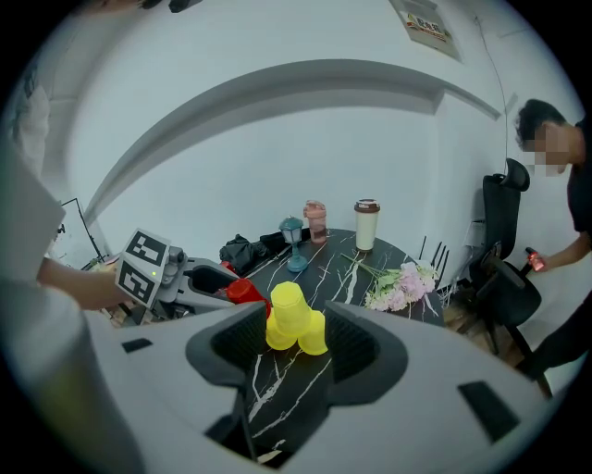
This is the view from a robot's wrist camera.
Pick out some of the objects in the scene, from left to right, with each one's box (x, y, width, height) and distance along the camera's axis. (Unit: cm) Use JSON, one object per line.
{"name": "black bag", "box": [219, 229, 91, 48], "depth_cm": 52.4}
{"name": "yellow plastic cup", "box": [266, 308, 31, 43], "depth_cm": 24.1}
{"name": "yellow plastic cup", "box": [271, 282, 40, 56], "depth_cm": 18.9}
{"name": "teal lantern lamp", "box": [279, 216, 29, 57], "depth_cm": 40.5}
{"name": "yellow plastic cup", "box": [298, 310, 29, 46], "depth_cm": 21.8}
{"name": "pink bottle", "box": [303, 200, 24, 43], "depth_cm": 56.6}
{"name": "pink flower bouquet", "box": [341, 254, 97, 57], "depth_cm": 26.6}
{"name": "white cup with brown lid", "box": [354, 199, 26, 54], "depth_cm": 42.4}

